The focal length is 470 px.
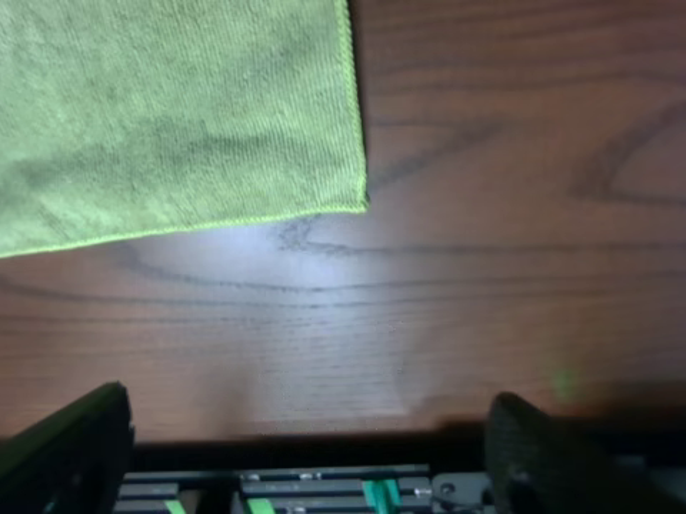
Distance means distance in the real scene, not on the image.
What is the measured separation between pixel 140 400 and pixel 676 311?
0.319 m

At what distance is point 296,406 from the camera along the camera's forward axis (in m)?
0.298

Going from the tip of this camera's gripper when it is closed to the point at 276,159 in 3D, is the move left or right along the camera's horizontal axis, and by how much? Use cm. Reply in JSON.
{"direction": "left", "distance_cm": 2.3}

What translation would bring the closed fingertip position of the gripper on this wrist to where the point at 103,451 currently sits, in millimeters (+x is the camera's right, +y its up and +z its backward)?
(-36, -1, 14)

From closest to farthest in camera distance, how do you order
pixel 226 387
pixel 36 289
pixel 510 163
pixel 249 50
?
pixel 249 50 < pixel 510 163 < pixel 36 289 < pixel 226 387

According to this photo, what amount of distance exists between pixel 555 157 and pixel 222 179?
5.97 inches

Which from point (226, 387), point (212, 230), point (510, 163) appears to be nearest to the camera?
point (510, 163)

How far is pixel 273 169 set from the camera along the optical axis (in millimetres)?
215

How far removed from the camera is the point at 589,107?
20.0 centimetres

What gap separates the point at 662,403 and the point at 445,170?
0.670 feet

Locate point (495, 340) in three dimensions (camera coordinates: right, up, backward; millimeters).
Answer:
(84, -47, -266)

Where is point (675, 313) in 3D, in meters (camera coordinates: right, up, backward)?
(0.173, -0.029, -0.254)

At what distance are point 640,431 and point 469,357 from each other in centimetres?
12.7

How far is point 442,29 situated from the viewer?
18.5cm

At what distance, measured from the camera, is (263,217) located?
0.750ft

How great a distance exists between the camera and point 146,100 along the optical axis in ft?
0.654

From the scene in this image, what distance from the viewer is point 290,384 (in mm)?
288

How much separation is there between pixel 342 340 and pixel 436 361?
0.186 feet

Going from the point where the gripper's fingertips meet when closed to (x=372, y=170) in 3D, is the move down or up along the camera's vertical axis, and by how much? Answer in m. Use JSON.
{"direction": "up", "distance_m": 0.074}

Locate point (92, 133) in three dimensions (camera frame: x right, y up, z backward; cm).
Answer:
(-11.7, 5.8, -20.7)

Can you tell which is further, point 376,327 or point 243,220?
point 376,327

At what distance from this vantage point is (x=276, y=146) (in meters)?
0.210

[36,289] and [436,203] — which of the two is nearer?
[436,203]

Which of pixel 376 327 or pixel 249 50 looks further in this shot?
pixel 376 327

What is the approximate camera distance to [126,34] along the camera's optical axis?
18.5cm

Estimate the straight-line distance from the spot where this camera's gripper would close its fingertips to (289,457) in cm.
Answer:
24.7

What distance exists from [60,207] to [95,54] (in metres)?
0.081
